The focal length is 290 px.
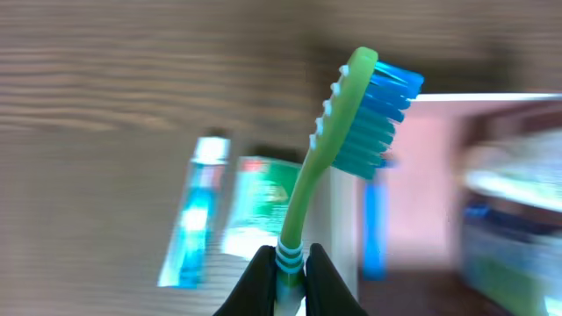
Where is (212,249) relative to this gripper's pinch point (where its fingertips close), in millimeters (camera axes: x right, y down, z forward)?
(-67, 53, 177)

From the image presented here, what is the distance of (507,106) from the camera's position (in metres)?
0.222

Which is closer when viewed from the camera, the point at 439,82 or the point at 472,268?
the point at 472,268

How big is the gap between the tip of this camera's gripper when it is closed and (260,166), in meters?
0.154

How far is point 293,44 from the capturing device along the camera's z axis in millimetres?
274

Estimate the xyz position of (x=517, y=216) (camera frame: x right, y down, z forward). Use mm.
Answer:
(181, 44, 218)

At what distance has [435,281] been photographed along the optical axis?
10.80 inches

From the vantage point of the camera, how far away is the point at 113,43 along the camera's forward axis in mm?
271

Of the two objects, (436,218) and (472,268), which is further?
(436,218)

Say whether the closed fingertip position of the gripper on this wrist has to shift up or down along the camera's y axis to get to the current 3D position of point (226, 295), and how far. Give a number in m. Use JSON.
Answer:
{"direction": "down", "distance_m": 0.098}

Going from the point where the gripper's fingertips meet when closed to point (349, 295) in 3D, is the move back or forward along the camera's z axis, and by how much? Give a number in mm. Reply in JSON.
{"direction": "back", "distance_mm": 34}

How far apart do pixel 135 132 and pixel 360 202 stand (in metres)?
0.226

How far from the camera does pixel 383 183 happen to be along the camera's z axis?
274 millimetres

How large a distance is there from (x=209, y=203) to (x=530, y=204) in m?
0.255

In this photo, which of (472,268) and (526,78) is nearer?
(472,268)

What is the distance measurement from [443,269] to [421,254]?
27 millimetres

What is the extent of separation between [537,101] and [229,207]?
255 mm

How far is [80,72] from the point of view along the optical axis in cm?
27.1

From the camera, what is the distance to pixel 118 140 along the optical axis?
10.67 inches

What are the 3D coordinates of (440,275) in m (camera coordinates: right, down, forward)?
(0.152, 0.113, 0.274)

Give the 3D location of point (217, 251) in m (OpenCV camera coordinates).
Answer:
(-0.063, 0.089, 0.273)

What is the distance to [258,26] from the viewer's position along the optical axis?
27.4 centimetres

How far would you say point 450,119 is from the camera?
10.78 inches

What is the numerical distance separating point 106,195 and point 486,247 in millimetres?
340
